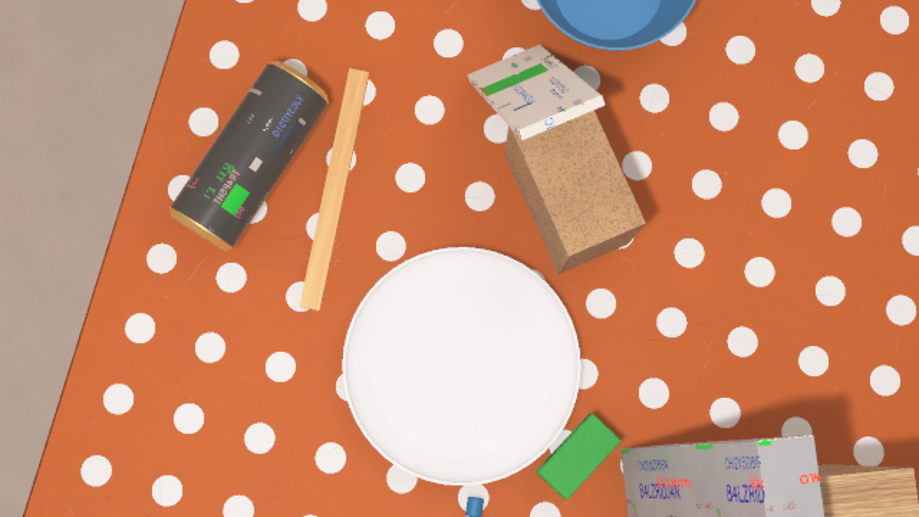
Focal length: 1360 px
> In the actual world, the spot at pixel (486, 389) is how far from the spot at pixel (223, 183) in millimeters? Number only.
238
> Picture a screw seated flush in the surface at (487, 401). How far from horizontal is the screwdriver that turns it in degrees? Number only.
90
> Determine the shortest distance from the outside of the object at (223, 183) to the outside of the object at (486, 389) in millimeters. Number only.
98
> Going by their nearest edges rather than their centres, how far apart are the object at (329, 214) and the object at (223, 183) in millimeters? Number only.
12
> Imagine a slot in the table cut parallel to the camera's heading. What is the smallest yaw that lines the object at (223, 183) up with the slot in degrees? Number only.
32
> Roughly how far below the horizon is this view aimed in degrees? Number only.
82
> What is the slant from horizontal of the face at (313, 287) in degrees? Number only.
0
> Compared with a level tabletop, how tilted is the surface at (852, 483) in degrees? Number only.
1
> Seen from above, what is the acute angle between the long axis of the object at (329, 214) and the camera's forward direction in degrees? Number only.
10
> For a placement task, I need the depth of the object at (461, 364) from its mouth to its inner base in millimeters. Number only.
12
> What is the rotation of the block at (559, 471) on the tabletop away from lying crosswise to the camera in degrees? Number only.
47
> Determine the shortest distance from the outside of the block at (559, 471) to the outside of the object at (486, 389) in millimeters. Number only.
5
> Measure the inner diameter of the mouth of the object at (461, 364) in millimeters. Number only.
166
